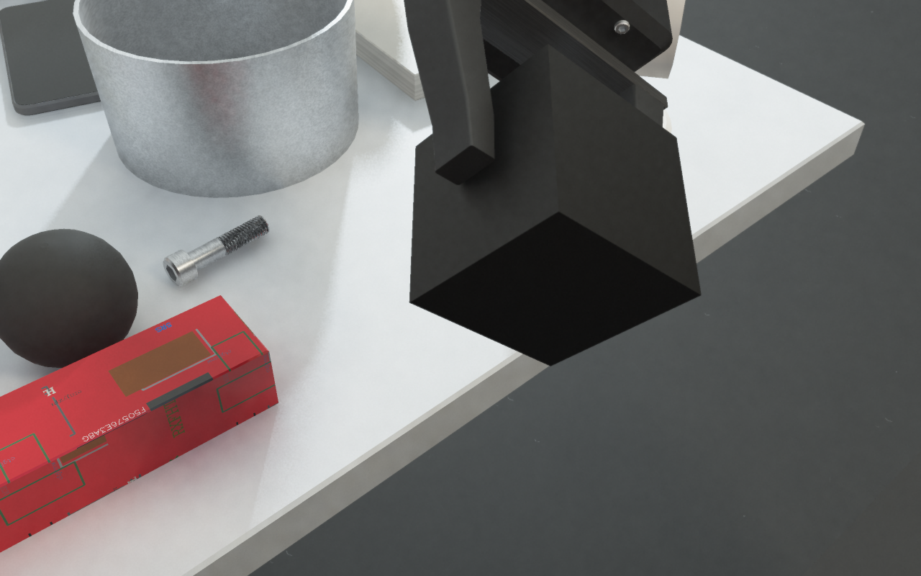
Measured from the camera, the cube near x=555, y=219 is 22.8 cm away.
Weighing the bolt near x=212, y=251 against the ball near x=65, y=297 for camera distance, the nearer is the ball.
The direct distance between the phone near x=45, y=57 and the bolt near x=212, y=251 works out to 27.7 cm.
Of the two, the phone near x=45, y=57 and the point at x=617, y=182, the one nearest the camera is the point at x=617, y=182.
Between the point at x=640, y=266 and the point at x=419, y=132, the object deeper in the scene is the point at x=419, y=132.
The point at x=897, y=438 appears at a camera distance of 122.1 cm.
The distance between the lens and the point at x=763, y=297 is 141.4 cm.
